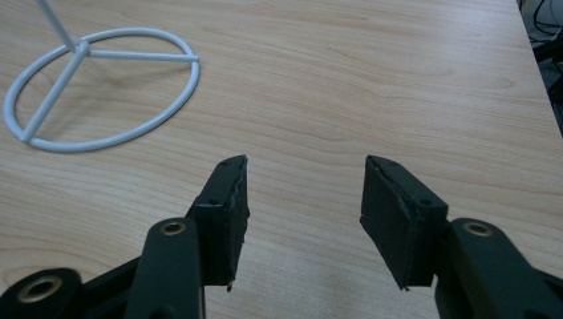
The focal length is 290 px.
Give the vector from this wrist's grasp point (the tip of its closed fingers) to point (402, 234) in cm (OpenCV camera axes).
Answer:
(2.2, 1.3, -3.9)

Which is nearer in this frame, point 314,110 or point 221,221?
point 221,221

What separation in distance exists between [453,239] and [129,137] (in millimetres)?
179

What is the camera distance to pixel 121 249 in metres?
0.140

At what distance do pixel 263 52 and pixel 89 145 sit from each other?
143mm

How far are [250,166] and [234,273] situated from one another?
94mm

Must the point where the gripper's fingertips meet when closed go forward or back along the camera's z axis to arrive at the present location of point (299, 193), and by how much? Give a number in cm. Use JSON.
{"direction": "forward", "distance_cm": 4.5}

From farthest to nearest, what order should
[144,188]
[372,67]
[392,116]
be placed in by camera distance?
[372,67] > [392,116] > [144,188]

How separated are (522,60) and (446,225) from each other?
9.29 inches

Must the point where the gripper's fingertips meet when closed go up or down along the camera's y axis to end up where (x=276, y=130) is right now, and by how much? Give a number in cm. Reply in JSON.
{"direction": "up", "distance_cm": 2.5}

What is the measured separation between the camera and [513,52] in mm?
232

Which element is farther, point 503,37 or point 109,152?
point 503,37

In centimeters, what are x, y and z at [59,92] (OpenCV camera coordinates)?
(-14.2, -4.3, 18.4)

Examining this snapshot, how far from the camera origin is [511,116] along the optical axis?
189mm

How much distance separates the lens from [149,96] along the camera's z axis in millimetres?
206

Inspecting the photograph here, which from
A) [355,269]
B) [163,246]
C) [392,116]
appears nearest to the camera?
[163,246]

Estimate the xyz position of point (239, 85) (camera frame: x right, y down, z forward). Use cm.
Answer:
(-3.0, -5.4, 21.1)

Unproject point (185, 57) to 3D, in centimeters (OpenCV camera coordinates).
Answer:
(-7.3, -7.8, 22.1)

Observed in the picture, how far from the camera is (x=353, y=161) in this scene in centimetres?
16.9

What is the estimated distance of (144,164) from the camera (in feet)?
0.559

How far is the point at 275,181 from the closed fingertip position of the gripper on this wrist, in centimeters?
5.1

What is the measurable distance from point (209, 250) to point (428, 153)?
147 millimetres

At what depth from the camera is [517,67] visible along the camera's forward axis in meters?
0.220

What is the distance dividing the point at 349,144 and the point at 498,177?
3.31 inches

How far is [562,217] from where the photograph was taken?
0.146 meters

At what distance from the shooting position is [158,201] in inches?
6.12

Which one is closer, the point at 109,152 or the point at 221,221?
the point at 221,221
